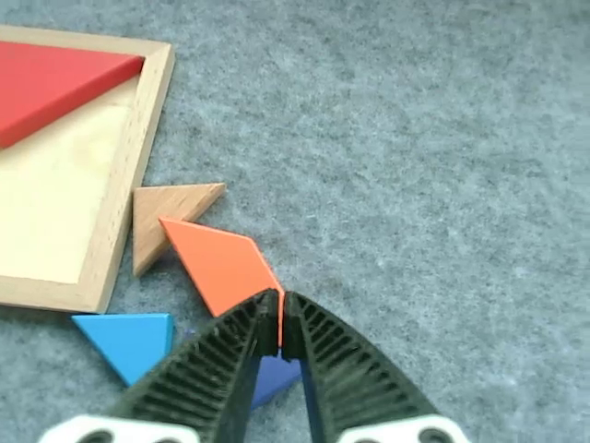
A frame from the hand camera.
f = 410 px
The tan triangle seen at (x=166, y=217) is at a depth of 15.6 centimeters.
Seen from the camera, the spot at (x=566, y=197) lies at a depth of 18.1 centimeters.
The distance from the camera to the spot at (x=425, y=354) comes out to 15.4 centimeters.
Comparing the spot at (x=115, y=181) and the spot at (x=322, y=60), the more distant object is the spot at (x=322, y=60).
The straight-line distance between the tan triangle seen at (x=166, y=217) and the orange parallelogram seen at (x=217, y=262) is 2.8 centimeters.
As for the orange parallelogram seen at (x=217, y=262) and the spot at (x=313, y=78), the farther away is the spot at (x=313, y=78).
